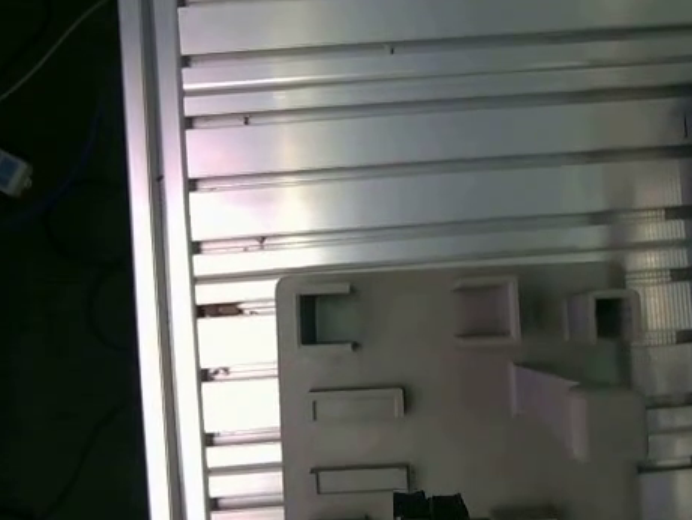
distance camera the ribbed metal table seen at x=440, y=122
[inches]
14.8
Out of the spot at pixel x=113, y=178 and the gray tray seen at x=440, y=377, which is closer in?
gray tray seen at x=440, y=377
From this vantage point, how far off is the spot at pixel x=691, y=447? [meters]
0.348
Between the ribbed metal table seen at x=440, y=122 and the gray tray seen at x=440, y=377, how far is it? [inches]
6.3
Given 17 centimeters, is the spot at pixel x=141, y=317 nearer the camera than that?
no
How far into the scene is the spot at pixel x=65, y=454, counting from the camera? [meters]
1.190
